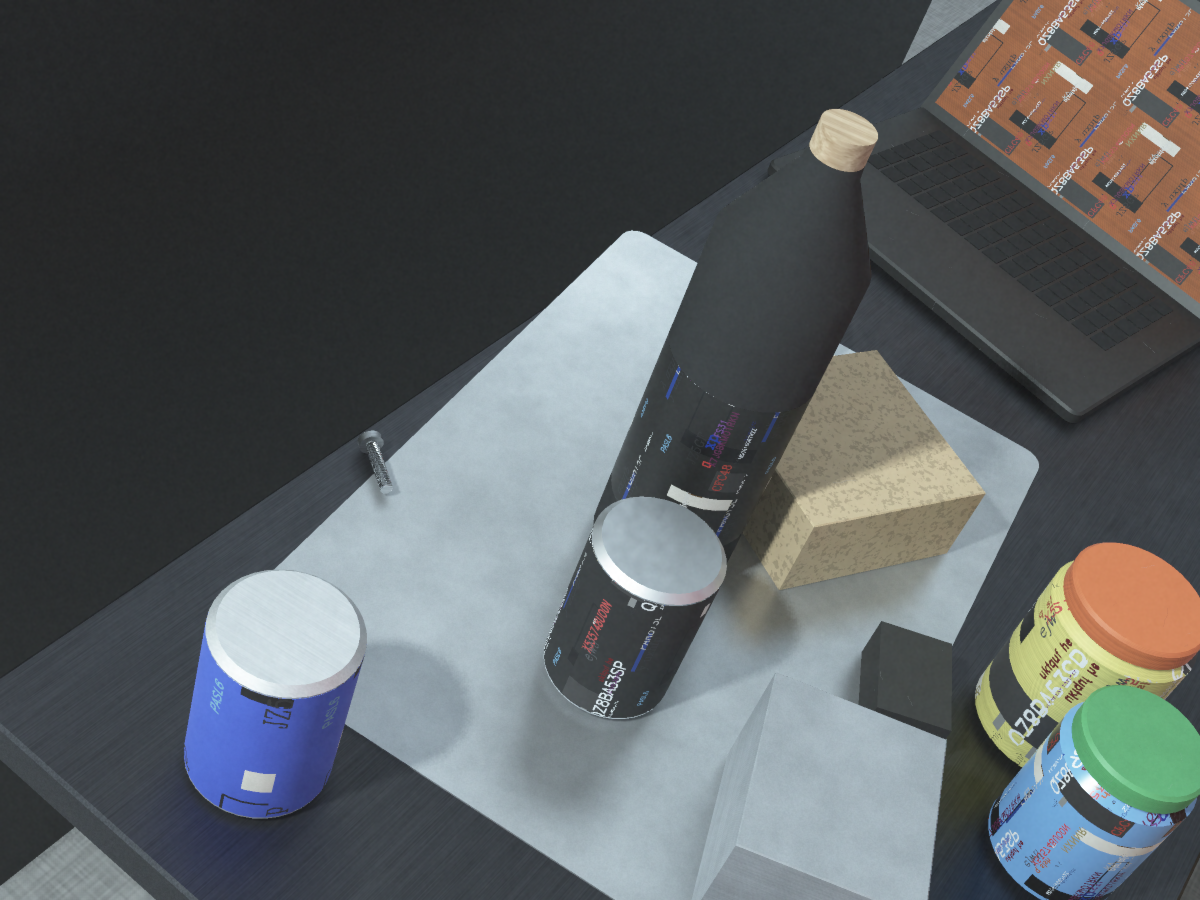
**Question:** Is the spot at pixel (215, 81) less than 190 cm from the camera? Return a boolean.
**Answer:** true

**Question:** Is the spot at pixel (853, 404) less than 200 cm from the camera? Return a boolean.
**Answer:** true

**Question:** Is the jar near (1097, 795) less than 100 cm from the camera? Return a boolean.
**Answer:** true

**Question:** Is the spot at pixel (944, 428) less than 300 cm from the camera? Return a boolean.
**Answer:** true

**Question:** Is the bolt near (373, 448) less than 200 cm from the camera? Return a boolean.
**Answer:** true

